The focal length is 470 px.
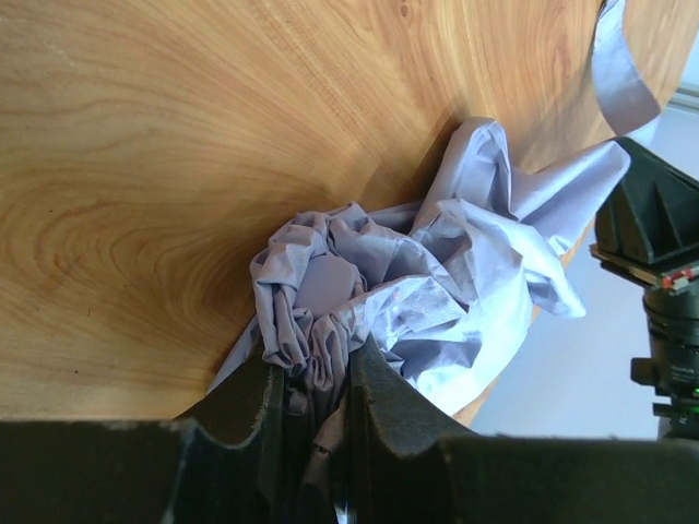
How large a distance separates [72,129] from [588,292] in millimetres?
813

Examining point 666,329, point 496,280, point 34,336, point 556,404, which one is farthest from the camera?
point 556,404

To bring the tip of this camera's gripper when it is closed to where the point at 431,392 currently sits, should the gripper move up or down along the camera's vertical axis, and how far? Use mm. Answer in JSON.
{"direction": "down", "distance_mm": 26}

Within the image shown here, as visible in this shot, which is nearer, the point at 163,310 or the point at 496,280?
the point at 163,310

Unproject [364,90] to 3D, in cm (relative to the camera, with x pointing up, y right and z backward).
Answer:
(5.5, 0.4, -15.1)

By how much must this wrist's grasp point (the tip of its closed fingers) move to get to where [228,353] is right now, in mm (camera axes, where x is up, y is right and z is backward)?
(-12, -32, -11)

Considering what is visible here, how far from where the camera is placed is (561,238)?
23.2 cm

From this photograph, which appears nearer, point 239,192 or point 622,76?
point 239,192

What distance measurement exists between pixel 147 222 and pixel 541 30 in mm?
222

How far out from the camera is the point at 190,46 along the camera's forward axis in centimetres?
9.8

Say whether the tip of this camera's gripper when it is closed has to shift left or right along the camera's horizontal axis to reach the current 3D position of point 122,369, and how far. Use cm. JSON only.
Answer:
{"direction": "left", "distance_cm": 5.2}

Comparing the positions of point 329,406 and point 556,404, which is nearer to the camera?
point 329,406

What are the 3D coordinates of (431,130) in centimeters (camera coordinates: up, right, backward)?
(5.5, 3.4, -20.0)

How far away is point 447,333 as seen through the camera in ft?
0.530

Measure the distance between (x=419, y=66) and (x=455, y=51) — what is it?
0.96 inches

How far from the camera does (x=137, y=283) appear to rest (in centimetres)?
11.5

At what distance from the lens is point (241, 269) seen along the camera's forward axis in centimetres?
14.5

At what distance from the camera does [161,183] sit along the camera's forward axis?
0.353 feet

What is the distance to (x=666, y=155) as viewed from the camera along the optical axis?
31.00 inches

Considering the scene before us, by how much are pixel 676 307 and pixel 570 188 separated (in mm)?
158

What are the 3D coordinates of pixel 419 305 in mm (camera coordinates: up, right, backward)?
(-13, 21, -146)

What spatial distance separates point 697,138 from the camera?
77.6 cm

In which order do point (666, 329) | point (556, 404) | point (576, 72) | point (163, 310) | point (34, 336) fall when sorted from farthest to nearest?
1. point (556, 404)
2. point (666, 329)
3. point (576, 72)
4. point (163, 310)
5. point (34, 336)

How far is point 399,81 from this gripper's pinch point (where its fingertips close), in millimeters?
87

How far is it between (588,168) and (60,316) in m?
0.250

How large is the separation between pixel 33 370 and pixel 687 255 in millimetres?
348

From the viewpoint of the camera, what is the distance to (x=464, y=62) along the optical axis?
195mm
